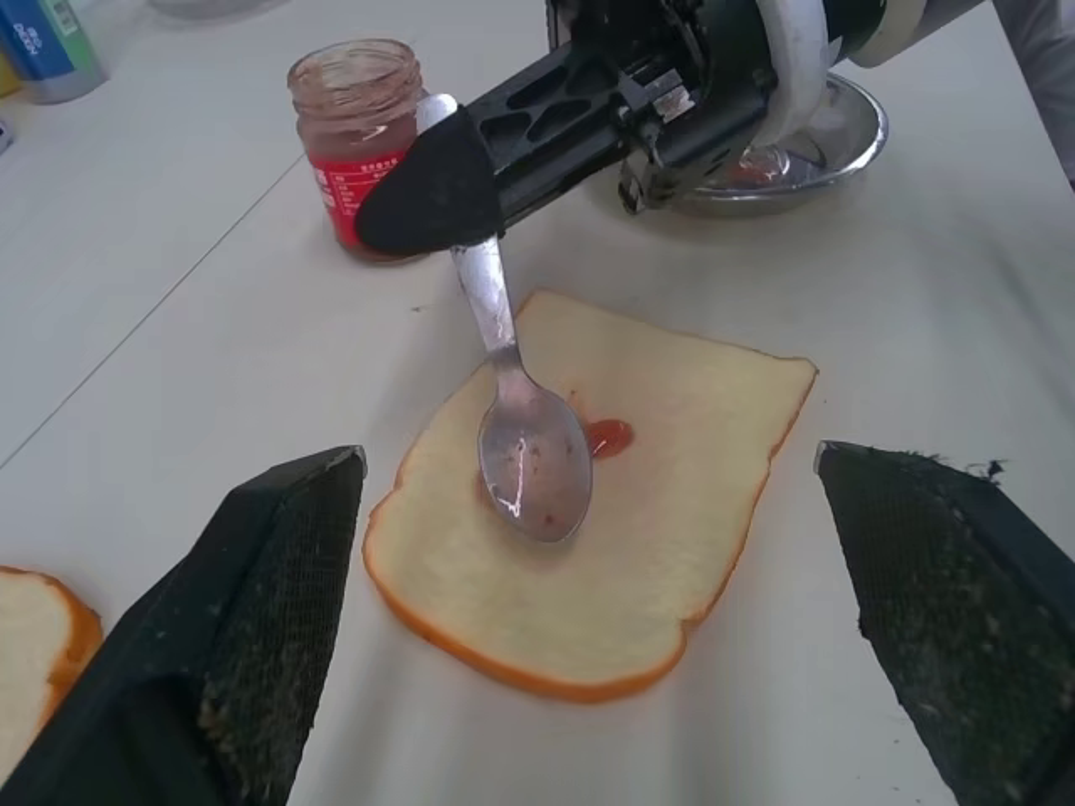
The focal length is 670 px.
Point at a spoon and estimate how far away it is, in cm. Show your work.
Location: (534, 462)
Opposite edges: (474, 246), (558, 542)
Span in pixels = √((558 - 474)² + (542 - 246)²) = 308 px
Actual span ≈ 8.3 cm
Distance = focal length × actual span / span in pixels = 670 × 8.3 / 308 = 18.1 cm
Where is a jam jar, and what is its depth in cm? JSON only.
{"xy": [356, 91], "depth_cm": 25.5}
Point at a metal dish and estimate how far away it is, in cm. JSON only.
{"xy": [852, 125], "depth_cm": 30.9}
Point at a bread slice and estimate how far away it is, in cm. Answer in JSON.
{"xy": [580, 620], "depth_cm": 17.7}
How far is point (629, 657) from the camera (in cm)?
16.8
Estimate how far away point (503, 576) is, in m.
0.19
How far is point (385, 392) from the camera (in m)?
0.25
